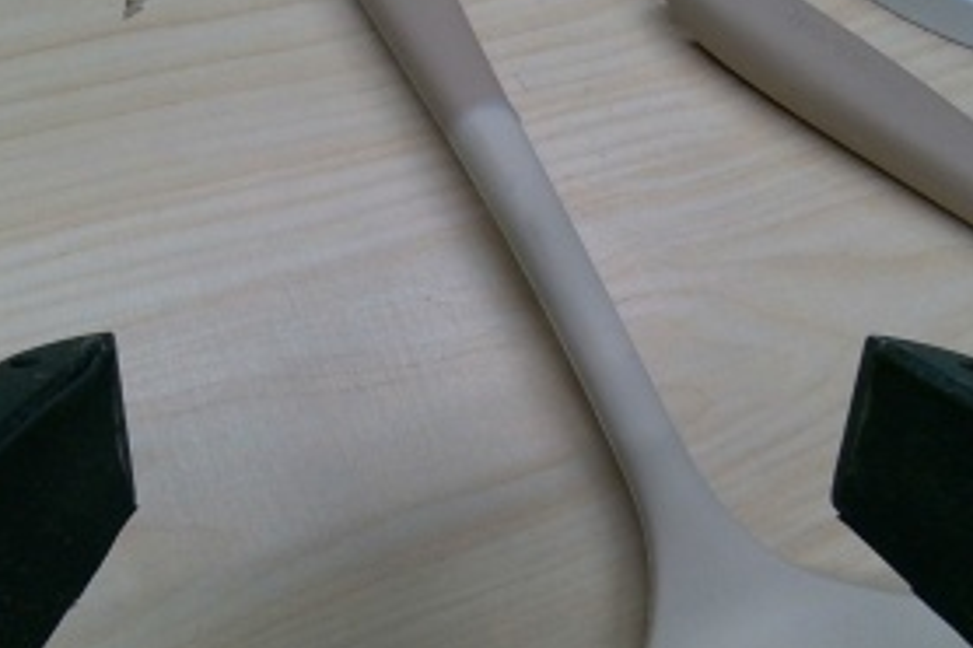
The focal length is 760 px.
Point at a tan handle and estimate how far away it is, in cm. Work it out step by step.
Pixel: (792, 54)
Endpoints: (852, 148), (903, 72)
Size in the image = √((903 - 852)² + (148 - 72)²) = 92 px
Physical size ≈ 2.1 cm
Depth = focal length × physical size / size in the image = 760 × 2.1 / 92 = 17.3 cm
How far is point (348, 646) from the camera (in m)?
0.146
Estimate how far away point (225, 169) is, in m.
0.182
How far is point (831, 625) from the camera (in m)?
0.142
